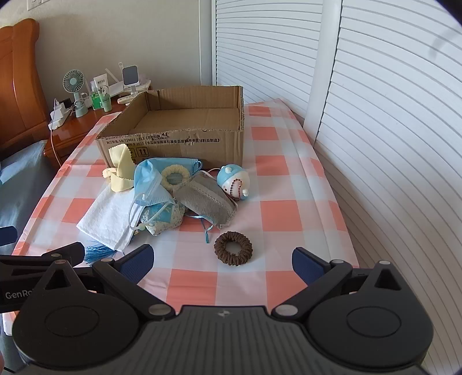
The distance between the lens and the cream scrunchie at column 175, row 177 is 31.7 cm.
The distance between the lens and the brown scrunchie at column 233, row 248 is 25.8 cm.
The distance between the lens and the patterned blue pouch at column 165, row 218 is 26.9 cm.
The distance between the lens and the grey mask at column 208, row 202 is 28.8 cm.
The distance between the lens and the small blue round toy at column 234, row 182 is 29.3 cm.
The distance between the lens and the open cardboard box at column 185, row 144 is 32.1 cm.
